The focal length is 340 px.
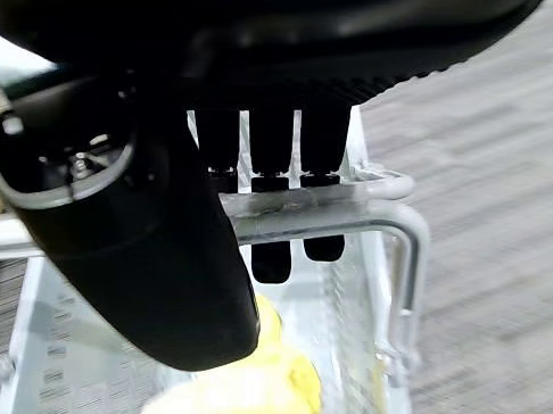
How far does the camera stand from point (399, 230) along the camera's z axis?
0.367 ft

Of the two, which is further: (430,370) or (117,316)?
(430,370)

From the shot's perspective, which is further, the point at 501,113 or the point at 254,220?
the point at 501,113

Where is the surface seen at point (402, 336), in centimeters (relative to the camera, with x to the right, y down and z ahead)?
(5.9, 6.1, 16.7)

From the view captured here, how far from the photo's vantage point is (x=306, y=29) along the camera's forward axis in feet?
0.178

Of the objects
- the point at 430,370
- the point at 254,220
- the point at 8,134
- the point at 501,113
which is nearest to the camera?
the point at 8,134

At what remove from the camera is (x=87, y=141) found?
5.9 cm

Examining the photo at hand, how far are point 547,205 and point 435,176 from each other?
8.32 inches

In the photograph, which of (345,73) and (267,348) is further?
(267,348)

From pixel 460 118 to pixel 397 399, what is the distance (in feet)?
2.986

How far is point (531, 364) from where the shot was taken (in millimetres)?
562

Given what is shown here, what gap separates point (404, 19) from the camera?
0.181ft

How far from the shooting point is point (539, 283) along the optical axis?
2.103 feet

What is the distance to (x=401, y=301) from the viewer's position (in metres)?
0.146

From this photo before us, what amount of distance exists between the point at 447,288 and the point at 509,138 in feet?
1.485

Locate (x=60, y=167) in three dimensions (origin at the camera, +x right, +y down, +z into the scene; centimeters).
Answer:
(-3.9, -0.7, 5.8)

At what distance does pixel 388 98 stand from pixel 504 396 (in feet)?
2.595

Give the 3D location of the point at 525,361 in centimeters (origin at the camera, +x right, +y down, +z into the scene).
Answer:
(38.6, 24.1, 56.5)

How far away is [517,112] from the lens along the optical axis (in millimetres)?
930

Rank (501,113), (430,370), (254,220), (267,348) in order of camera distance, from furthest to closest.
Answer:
(501,113), (430,370), (267,348), (254,220)

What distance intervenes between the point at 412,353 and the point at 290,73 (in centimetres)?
18.6

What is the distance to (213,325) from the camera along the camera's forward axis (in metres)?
0.091

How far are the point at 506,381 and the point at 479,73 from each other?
0.851 m
